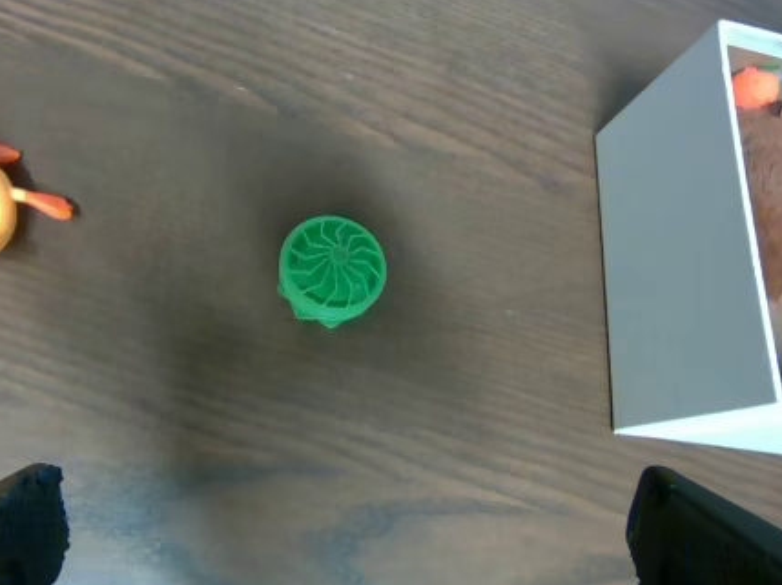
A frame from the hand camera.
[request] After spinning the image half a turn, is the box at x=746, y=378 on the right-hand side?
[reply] no
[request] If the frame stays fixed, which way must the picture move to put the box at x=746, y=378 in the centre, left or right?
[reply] left
